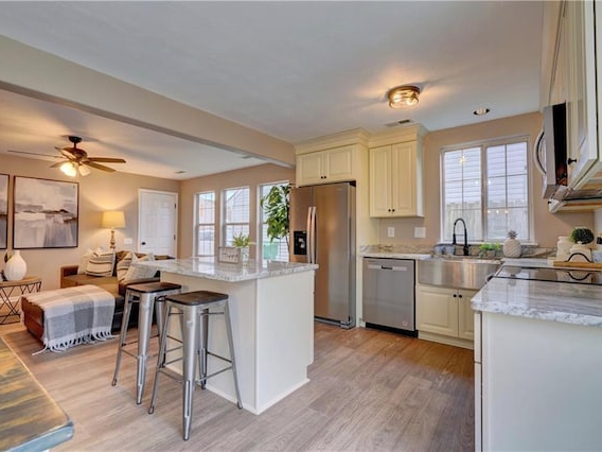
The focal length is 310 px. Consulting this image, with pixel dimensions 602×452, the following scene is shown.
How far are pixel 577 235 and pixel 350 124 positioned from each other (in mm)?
2300

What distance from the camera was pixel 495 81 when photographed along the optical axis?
260 cm

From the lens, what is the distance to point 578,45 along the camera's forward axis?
1.09m

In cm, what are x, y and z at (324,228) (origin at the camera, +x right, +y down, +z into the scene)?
(30, 3, 398)

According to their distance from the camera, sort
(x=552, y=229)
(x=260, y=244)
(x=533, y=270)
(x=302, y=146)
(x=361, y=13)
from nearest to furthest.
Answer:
1. (x=361, y=13)
2. (x=533, y=270)
3. (x=552, y=229)
4. (x=302, y=146)
5. (x=260, y=244)

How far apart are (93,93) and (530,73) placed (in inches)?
134

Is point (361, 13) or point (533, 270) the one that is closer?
point (361, 13)

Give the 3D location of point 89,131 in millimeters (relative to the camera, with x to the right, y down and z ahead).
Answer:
(-2594, -1161, 3710)

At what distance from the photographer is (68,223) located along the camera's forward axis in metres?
5.38

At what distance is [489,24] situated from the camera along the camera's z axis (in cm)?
191

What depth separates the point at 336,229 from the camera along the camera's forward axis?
3883mm

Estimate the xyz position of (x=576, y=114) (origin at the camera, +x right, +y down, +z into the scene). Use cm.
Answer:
(102, -41, 118)

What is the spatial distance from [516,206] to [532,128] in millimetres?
810

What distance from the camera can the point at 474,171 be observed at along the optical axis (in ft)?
12.0

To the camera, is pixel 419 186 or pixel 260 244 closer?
pixel 419 186

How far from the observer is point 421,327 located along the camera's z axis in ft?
11.1

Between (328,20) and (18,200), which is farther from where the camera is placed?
(18,200)

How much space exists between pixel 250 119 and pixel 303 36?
1522 millimetres

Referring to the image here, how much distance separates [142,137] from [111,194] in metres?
2.65

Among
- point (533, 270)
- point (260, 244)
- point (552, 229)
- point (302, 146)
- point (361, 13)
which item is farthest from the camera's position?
point (260, 244)

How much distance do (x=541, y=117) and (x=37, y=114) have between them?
523 centimetres

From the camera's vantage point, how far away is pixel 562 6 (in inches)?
51.8

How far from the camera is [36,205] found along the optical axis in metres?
5.03
